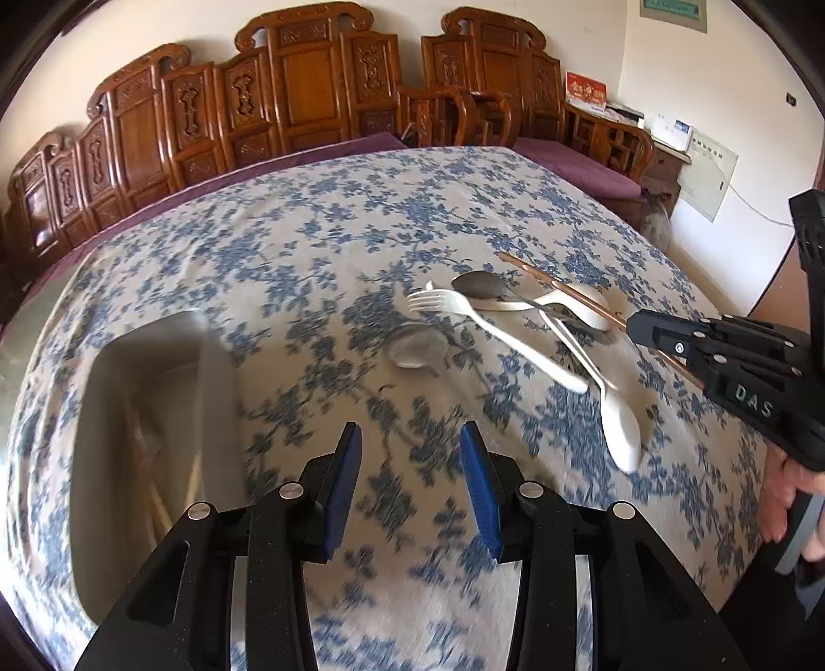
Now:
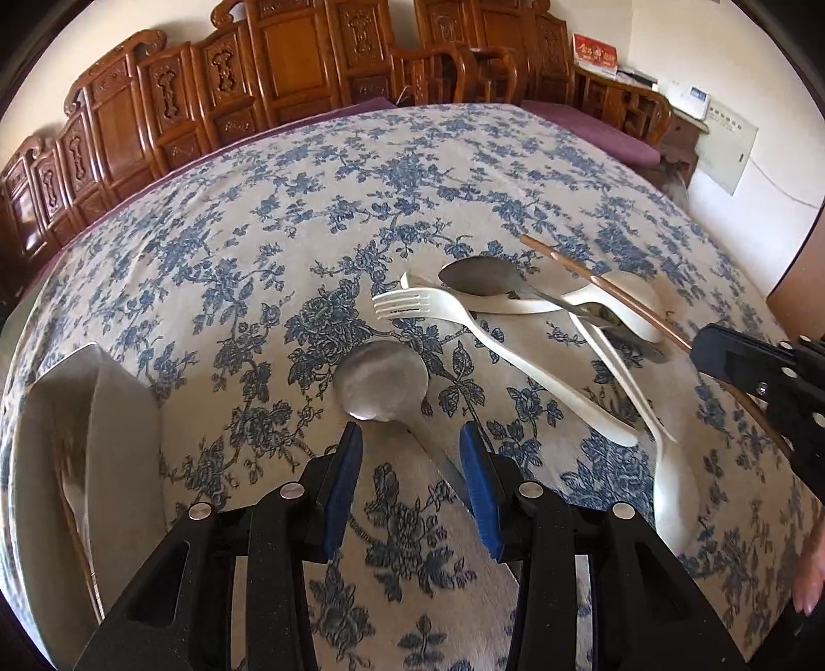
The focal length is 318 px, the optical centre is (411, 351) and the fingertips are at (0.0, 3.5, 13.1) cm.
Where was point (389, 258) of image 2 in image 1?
[414, 273]
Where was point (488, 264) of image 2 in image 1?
[483, 278]
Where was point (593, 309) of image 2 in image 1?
[556, 308]
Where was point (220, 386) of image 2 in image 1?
[293, 351]
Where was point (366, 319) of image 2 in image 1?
[402, 311]
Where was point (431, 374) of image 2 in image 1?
[448, 344]
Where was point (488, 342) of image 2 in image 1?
[485, 326]
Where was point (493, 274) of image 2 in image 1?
[487, 284]
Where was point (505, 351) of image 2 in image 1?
[496, 331]
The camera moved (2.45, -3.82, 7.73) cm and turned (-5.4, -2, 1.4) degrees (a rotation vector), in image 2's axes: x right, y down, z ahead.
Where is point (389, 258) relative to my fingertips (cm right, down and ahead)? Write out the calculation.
In image 1: (414, 273)
Lens distortion: small
Without the rotation = (414, 273) rotated by (5.4, 2, -1.4) degrees = (423, 240)
Parallax in x = 423 - 389 = 34 px
Pixels from centre = 423 - 411 = 12 px
Depth = (focal length * move right - pixels from centre * move ahead) / parallax = (318 * 2.45 - 12 * 7.73) / 34 = (779.1 - 92.76) / 34 = 686.34 / 34 = 20.2 cm
Right of the camera: about -1.5 cm
Down from the camera: about -6.1 cm
Offset = (right, down, depth) - fingertips = (-1.5, -6.1, 20.2) - (0.0, 3.5, 13.1) = (-1.5, -9.6, 7.1) cm
Between the fingers? no
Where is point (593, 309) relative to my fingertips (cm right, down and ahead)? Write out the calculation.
In image 1: (556, 308)
Lens distortion: large, but it mostly cancels out here
Without the rotation = (556, 308) rotated by (5.4, 2, -1.4) degrees = (571, 272)
Parallax in y = 272 - 309 = -37 px
Pixels from centre = 272 - 351 = -79 px
Depth = (focal length * move down - pixels from centre * move ahead) / parallax = (318 * (-3.82) - (-79) * 7.73) / (-37) = (-1214.76 - (-610.67)) / (-37) = -604.09 / (-37) = 16.3 cm
Right of the camera: about 10.7 cm
Down from the camera: about -2.4 cm
Offset = (right, down, depth) - fingertips = (10.7, -2.4, 16.3) - (0.0, 3.5, 13.1) = (10.7, -5.9, 3.2) cm
Between the fingers? no
